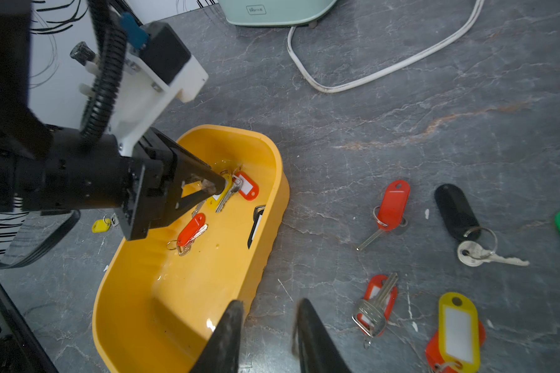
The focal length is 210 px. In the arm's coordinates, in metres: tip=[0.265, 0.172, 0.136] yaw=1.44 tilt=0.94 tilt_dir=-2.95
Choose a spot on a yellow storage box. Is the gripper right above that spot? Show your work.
Yellow storage box: pixel (165, 295)
Going straight down, the gripper lands at: (324, 293)
Error right in the picture ≈ -0.200 m
Error up in the picture ≈ -0.006 m
Picture right, in the arm's axes = (cos(yaw), sin(yaw)) = (cos(1.44), sin(1.44)) = (0.130, 0.991)
Picture up, in the arm's axes = (-sin(yaw), cos(yaw)) = (-0.991, 0.130)
Move = error right * picture right + error up * picture up = -0.200 * (0.130, 0.991) + (-0.006) * (-0.991, 0.130) = (-0.020, -0.199) m
New position = tip + move = (0.265, 0.172) + (-0.020, -0.199) = (0.245, -0.027) m
Length of the move = sqrt((-0.020)^2 + (-0.199)^2) = 0.200 m
Lined up (within 0.02 m)? 0.200 >= 0.02, so no
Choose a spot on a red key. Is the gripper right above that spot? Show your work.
Red key: pixel (197, 222)
Going straight down, the gripper lands at: (324, 293)
Error right in the picture ≈ -0.163 m
Error up in the picture ≈ 0.078 m
Picture right, in the arm's axes = (cos(yaw), sin(yaw)) = (cos(1.44), sin(1.44)) = (0.130, 0.991)
Picture up, in the arm's axes = (-sin(yaw), cos(yaw)) = (-0.991, 0.130)
Move = error right * picture right + error up * picture up = -0.163 * (0.130, 0.991) + 0.078 * (-0.991, 0.130) = (-0.098, -0.151) m
New position = tip + move = (0.265, 0.172) + (-0.098, -0.151) = (0.167, 0.021) m
Length of the move = sqrt((-0.098)^2 + (-0.151)^2) = 0.180 m
Lined up (within 0.02 m)? 0.180 >= 0.02, so no
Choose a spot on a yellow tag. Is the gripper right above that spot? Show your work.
Yellow tag: pixel (458, 313)
Going straight down, the gripper lands at: (324, 293)
Error right in the picture ≈ 0.099 m
Error up in the picture ≈ -0.011 m
Picture right, in the arm's axes = (cos(yaw), sin(yaw)) = (cos(1.44), sin(1.44)) = (0.130, 0.991)
Picture up, in the arm's axes = (-sin(yaw), cos(yaw)) = (-0.991, 0.130)
Move = error right * picture right + error up * picture up = 0.099 * (0.130, 0.991) + (-0.011) * (-0.991, 0.130) = (0.024, 0.097) m
New position = tip + move = (0.265, 0.172) + (0.024, 0.097) = (0.289, 0.269) m
Length of the move = sqrt(0.024^2 + 0.097^2) = 0.100 m
Lined up (within 0.02 m)? 0.100 >= 0.02, so no
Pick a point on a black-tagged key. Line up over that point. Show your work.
Black-tagged key: pixel (458, 215)
Going straight down, the gripper lands at: (324, 293)
Error right in the picture ≈ 0.120 m
Error up in the picture ≈ 0.059 m
Picture right, in the arm's axes = (cos(yaw), sin(yaw)) = (cos(1.44), sin(1.44)) = (0.130, 0.991)
Picture up, in the arm's axes = (-sin(yaw), cos(yaw)) = (-0.991, 0.130)
Move = error right * picture right + error up * picture up = 0.120 * (0.130, 0.991) + 0.059 * (-0.991, 0.130) = (-0.043, 0.127) m
New position = tip + move = (0.265, 0.172) + (-0.043, 0.127) = (0.222, 0.299) m
Length of the move = sqrt((-0.043)^2 + 0.127^2) = 0.134 m
Already lined up (within 0.02 m)? 0.134 >= 0.02, so no
